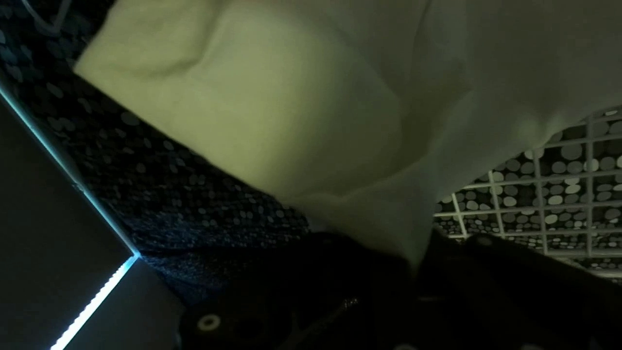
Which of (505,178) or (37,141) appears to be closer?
(505,178)

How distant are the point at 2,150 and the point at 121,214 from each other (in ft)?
1.123

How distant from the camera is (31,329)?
98.3 cm

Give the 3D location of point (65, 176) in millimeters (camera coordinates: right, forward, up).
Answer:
(-754, 1086, -1)

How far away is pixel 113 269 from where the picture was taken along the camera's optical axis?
1.231 meters

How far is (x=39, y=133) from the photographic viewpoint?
1.001 m

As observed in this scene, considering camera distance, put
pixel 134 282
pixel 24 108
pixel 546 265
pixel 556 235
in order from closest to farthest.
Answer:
pixel 546 265, pixel 556 235, pixel 24 108, pixel 134 282

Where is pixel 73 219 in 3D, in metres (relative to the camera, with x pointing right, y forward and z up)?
(-0.743, 1.105, -0.135)

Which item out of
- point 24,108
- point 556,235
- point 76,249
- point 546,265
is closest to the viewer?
point 546,265

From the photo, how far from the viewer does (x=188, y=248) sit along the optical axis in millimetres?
1137

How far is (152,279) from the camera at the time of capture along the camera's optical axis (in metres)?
1.351

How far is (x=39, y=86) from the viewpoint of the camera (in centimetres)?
87.0

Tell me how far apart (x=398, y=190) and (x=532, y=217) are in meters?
0.654

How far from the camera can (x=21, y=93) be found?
91.0 cm

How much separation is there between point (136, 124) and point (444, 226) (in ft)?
2.798

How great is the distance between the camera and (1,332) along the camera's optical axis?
921 millimetres

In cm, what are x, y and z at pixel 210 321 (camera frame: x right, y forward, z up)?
(-2.5, 8.7, -3.5)

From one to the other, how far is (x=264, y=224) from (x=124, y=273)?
656 mm

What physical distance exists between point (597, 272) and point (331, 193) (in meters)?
0.082

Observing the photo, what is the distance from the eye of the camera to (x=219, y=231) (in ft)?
3.348

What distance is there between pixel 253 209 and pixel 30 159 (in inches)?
26.17

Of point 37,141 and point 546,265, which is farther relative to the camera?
point 37,141

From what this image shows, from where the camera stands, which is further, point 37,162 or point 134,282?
point 134,282
